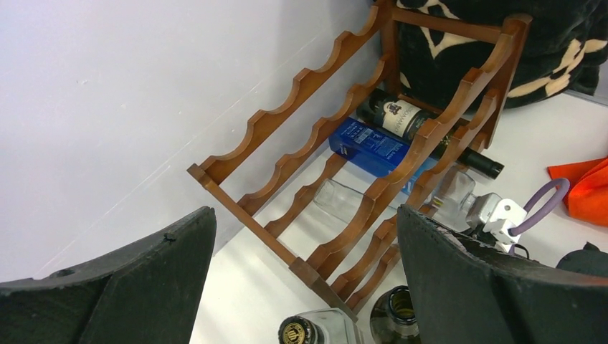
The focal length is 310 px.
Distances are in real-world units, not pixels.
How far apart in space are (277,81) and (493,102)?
357 mm

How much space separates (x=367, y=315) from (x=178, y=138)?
0.408 meters

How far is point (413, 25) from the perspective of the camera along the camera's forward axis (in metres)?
0.519

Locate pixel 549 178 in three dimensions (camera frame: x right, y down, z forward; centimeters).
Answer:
(42.2, 0.9, 53.7)

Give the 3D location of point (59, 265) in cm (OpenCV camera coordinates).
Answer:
(-35.8, 13.3, 44.1)

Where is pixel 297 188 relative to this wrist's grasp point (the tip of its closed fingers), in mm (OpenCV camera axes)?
(-23, 14, 514)

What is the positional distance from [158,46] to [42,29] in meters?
0.112

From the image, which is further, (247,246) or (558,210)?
(247,246)

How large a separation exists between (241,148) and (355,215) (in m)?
0.196

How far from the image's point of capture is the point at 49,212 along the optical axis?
0.396 metres

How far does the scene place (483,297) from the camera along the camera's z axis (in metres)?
0.075

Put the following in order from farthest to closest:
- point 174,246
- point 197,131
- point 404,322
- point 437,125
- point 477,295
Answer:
1. point 197,131
2. point 437,125
3. point 404,322
4. point 174,246
5. point 477,295

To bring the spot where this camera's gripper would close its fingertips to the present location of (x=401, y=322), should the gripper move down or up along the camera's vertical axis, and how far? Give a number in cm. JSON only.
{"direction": "down", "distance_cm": 9.4}

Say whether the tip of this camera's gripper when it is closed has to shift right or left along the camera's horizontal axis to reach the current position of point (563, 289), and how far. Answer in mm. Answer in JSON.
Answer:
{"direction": "right", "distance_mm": 45}

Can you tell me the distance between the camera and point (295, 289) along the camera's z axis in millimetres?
552

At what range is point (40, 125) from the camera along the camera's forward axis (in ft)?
1.130

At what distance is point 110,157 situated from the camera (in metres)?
0.414

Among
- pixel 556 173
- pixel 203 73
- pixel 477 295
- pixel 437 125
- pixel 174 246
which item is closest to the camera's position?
pixel 477 295

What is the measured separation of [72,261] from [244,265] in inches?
10.81

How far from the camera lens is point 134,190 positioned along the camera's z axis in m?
0.460

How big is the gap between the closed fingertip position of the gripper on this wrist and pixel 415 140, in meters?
0.244

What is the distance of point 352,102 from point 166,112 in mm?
317

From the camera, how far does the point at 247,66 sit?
48.7 cm

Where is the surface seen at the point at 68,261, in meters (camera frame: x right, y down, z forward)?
(-0.350, 0.129, 0.446)

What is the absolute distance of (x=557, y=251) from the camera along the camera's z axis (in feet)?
1.553

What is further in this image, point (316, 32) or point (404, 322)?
point (316, 32)

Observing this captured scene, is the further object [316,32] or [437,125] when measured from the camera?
[316,32]
